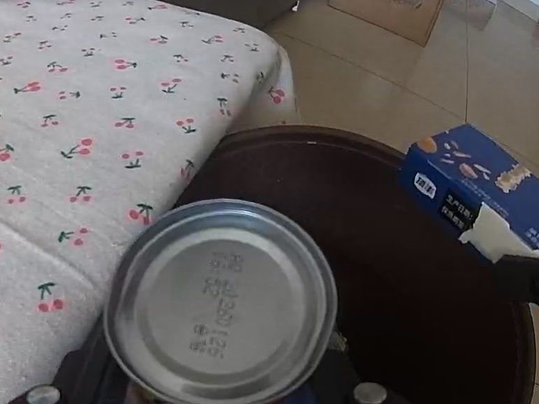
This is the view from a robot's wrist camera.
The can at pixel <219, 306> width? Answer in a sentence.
The physical width of the can at pixel <219, 306> comes out to 5.0 cm.
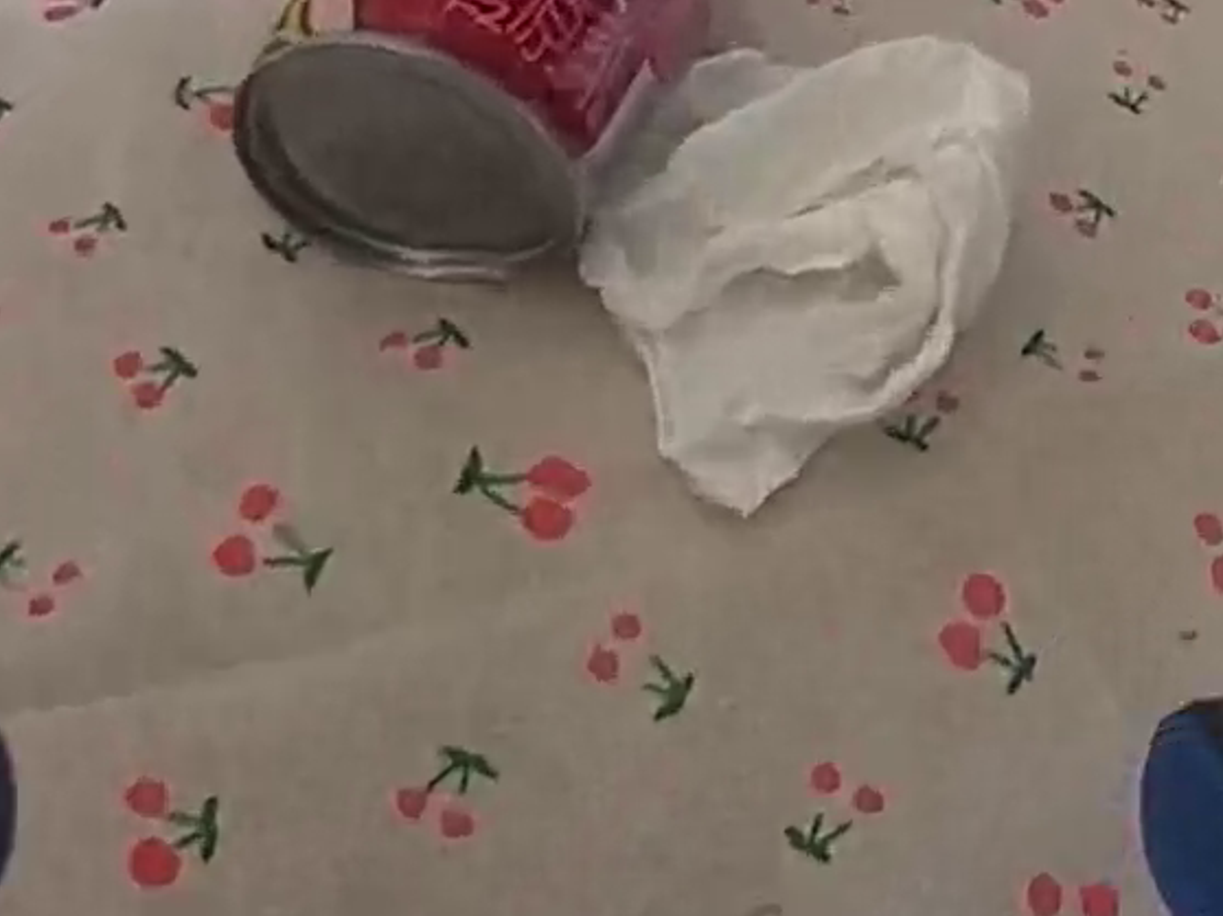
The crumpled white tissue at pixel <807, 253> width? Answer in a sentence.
The physical width of the crumpled white tissue at pixel <807, 253> comes out to 5.2 cm.
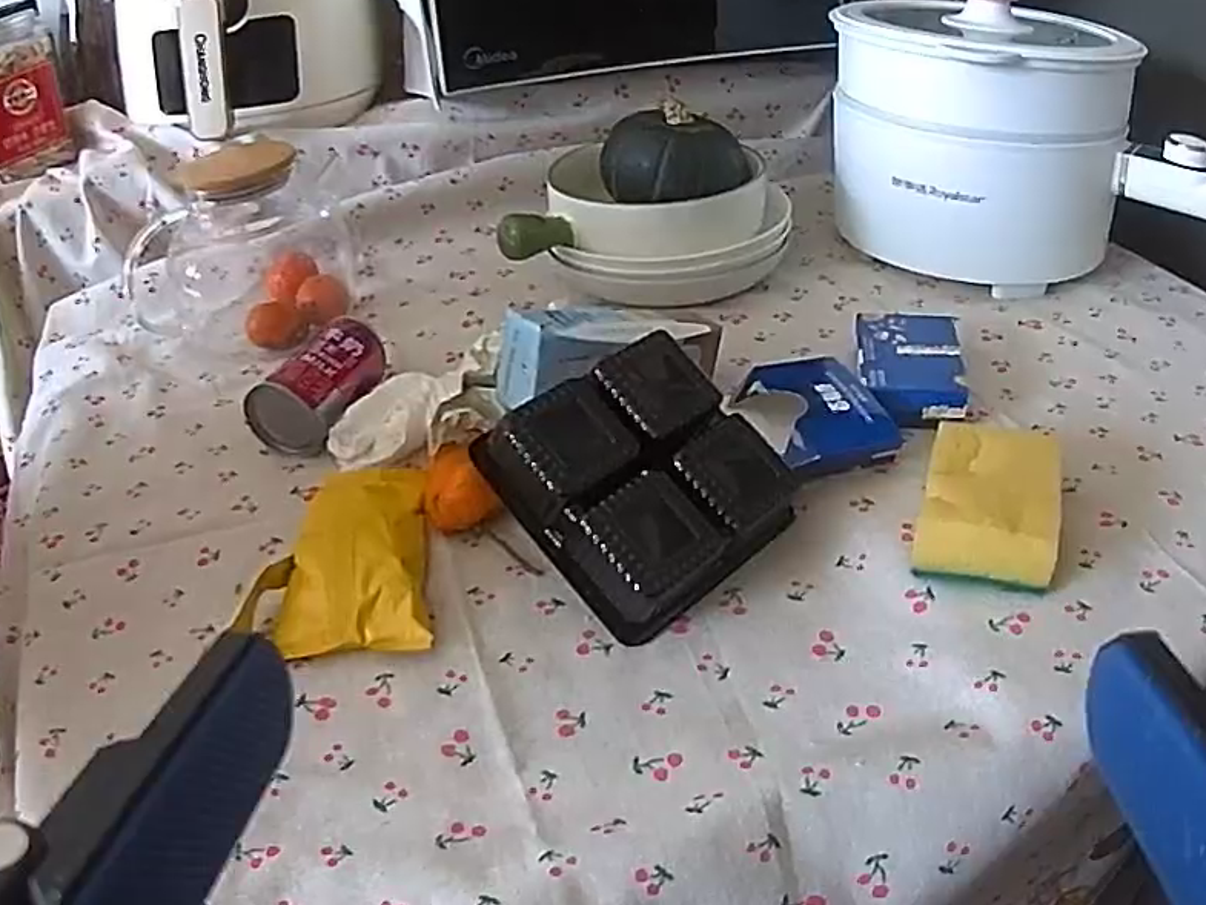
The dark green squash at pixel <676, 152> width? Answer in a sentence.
The physical width of the dark green squash at pixel <676, 152> comes out to 9.8 cm.
